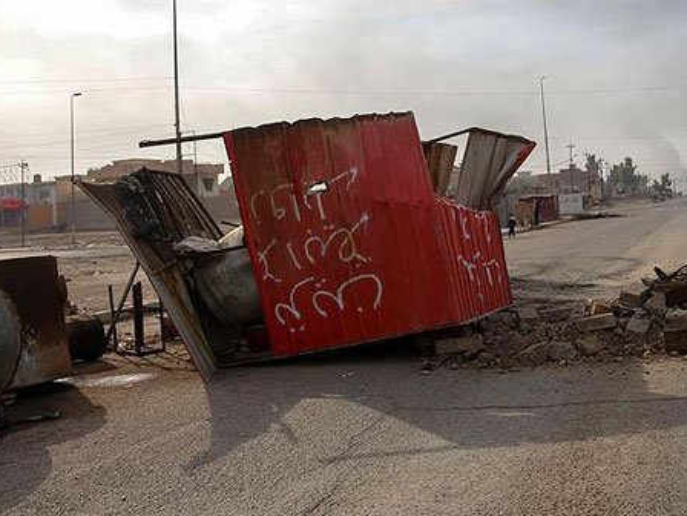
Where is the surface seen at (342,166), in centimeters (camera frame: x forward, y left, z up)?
(947, 1, 101)

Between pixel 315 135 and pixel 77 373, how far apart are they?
12.9ft

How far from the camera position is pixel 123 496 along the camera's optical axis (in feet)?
17.0

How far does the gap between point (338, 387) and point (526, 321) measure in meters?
3.26

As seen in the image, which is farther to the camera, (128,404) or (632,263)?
(632,263)

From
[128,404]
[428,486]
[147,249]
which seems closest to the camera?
[428,486]

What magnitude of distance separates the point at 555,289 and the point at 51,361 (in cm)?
978

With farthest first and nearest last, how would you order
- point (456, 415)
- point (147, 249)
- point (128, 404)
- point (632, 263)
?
point (632, 263) > point (147, 249) > point (128, 404) > point (456, 415)

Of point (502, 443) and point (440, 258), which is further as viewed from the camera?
point (440, 258)

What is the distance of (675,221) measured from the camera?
46634 mm

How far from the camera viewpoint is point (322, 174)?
9.45 m

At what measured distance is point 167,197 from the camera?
38.0ft

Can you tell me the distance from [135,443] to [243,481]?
1515 millimetres

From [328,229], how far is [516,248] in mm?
22567

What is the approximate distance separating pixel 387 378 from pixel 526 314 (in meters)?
3.10

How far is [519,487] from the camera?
4.83 meters

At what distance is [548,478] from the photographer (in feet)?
16.2

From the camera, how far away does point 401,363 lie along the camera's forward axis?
9.33 m

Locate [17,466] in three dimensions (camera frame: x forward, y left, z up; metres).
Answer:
(6.06, 2.33, -1.48)

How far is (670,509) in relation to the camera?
4336mm

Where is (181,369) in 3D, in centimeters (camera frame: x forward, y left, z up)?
(994, 189, -130)

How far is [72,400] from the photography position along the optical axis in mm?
8453

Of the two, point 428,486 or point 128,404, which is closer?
point 428,486
